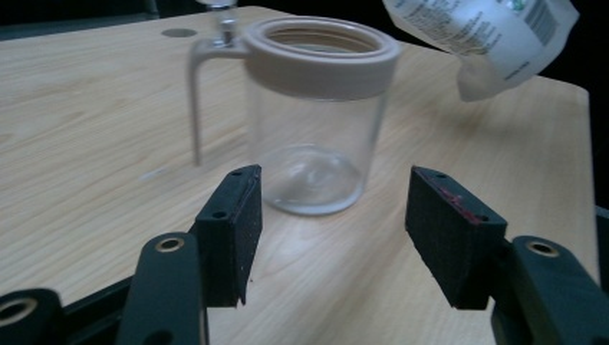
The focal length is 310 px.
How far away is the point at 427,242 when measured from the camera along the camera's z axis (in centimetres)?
9.3

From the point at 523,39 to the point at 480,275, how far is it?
35.1cm

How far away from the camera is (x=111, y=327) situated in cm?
6.2

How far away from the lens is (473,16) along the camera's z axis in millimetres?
317

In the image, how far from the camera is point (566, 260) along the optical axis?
0.063 meters

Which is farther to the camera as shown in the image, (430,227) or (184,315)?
(430,227)

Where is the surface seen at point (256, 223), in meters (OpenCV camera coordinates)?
(-0.015, 0.016, 0.096)

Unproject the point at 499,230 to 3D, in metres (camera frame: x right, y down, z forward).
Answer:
(0.045, 0.013, 0.072)

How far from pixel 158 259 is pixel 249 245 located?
29 millimetres

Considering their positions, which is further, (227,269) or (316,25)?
(316,25)

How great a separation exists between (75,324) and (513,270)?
0.089 meters

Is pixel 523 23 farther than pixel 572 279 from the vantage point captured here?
Yes

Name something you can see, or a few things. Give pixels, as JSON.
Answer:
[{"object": "jar", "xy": [316, 122]}]

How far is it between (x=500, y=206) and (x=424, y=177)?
23.8 centimetres

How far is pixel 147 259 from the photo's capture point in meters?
0.063

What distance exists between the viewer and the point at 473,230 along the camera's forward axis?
0.072 metres

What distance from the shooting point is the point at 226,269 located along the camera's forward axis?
7.6 centimetres

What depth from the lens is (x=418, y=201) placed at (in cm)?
9.9
